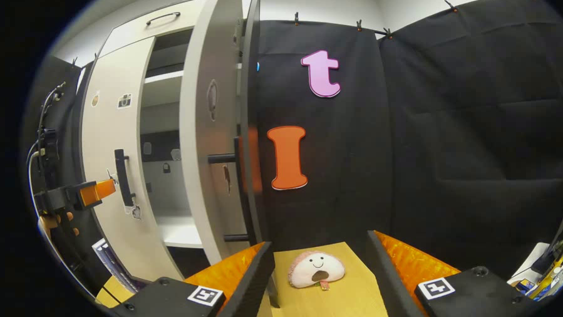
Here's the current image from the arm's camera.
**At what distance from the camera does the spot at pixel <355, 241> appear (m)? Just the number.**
0.394

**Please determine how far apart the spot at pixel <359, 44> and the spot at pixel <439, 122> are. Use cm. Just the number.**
26.5

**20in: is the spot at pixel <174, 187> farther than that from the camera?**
nope

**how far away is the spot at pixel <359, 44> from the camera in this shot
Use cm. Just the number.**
36.2

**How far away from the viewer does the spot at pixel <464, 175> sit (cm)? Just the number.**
23.3

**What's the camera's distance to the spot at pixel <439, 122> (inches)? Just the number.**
10.8

